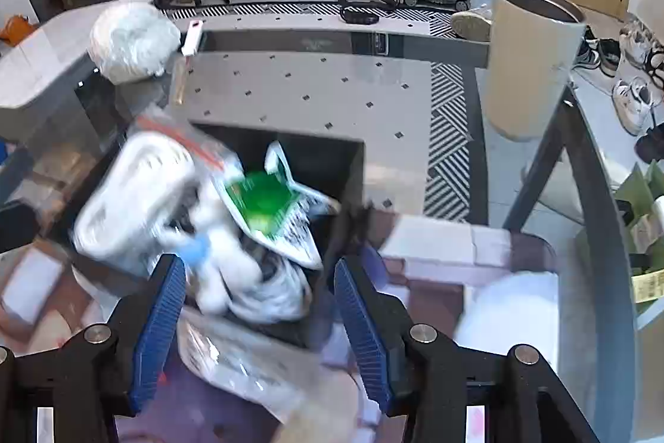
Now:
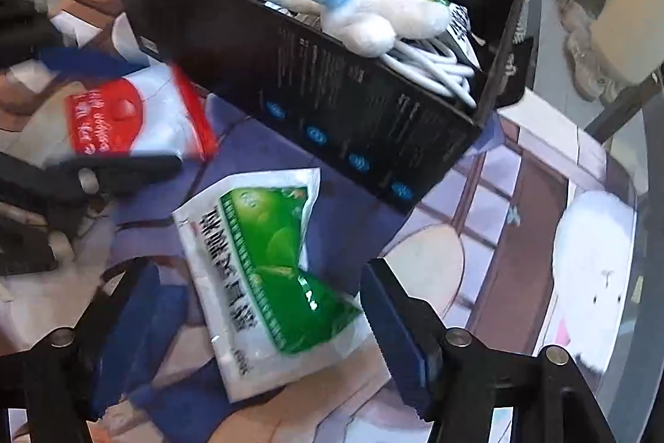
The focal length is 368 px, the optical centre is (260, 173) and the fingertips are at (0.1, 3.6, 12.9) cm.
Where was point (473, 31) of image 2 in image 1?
[331, 199]
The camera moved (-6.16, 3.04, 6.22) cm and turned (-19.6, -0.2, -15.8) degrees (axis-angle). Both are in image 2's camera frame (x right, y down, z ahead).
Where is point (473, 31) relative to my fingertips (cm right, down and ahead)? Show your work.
Match in image 1: (331, 199)
Lens distortion: too large to triangulate
Estimated depth ≈ 17.2 cm
Right of the camera ≈ 12.1 cm
Down from the camera ≈ -8.1 cm
From the fingertips = (right, down, depth) - fingertips = (12.1, -8.1, 17.2) - (0.1, 3.6, 12.9) = (12.0, -11.7, 4.3) cm
Would the fingertips close on that exact spot? no
